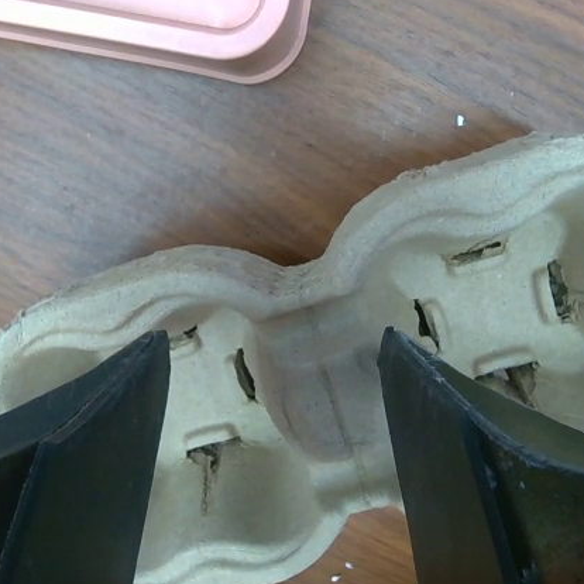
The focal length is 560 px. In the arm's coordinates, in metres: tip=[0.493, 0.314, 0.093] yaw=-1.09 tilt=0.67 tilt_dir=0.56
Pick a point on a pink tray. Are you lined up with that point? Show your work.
Pink tray: at (208, 0)
Going straight down, the gripper lands at: (274, 331)
Offset right in the picture ≈ -0.023 m
Offset up in the picture ≈ 0.098 m
Picture right, in the arm's axes = (cos(yaw), sin(yaw)) = (cos(-1.09), sin(-1.09)) = (0.462, -0.887)
Picture up, in the arm's axes = (-sin(yaw), cos(yaw)) = (0.887, 0.462)
Move = offset right × picture right + offset up × picture up = -0.023 × (0.462, -0.887) + 0.098 × (0.887, 0.462) = (0.076, 0.066) m
Goal = tip + move = (0.493, 0.314) + (0.076, 0.066) = (0.569, 0.380) m
Length of the move = √(0.076² + 0.066²) = 0.101 m
Lined up (within 0.02 m)? 0.101 ≥ 0.02, so no
